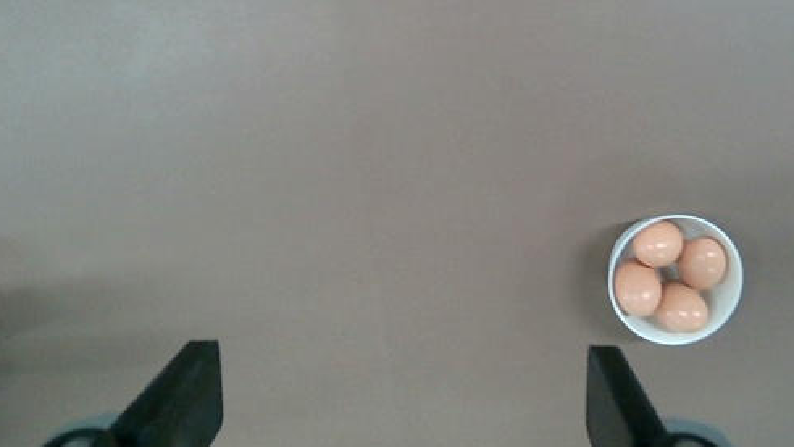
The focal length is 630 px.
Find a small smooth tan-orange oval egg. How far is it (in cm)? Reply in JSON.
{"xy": [638, 286], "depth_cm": 54.6}
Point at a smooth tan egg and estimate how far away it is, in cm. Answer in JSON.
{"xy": [681, 313], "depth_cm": 54.2}
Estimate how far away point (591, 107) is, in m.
0.58
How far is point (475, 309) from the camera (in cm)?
60.1
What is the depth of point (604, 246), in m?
0.59
